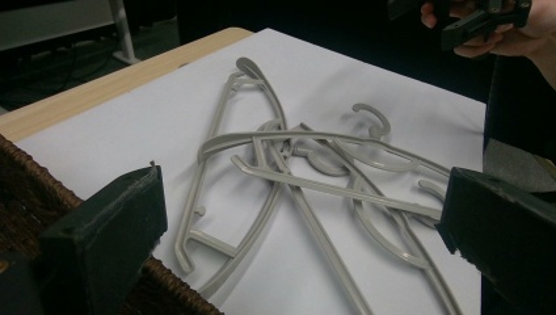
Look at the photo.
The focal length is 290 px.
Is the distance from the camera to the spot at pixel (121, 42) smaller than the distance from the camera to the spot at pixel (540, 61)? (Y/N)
N
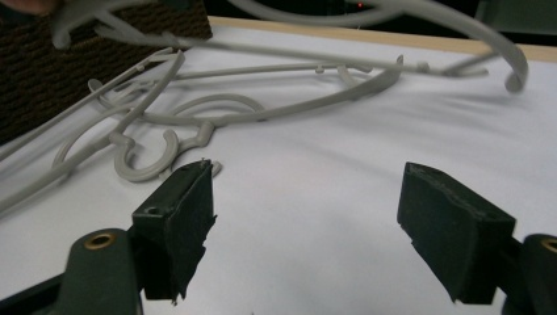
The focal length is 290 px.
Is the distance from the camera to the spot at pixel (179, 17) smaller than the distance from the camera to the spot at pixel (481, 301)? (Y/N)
N
